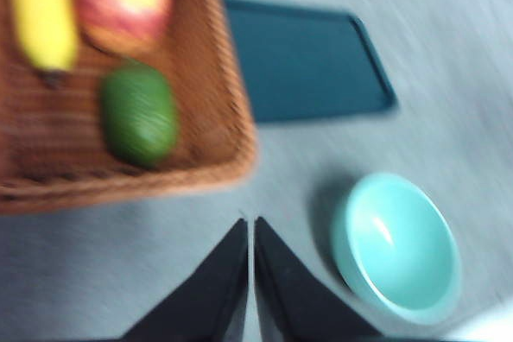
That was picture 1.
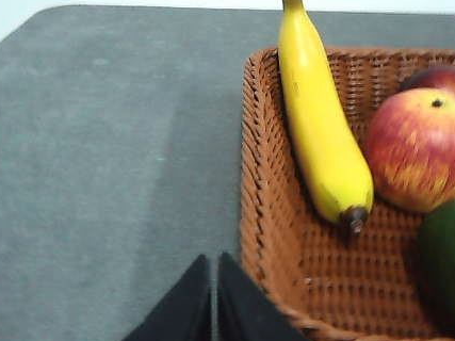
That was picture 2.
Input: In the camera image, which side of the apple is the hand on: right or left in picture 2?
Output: Left
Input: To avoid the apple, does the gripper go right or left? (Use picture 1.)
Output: Right
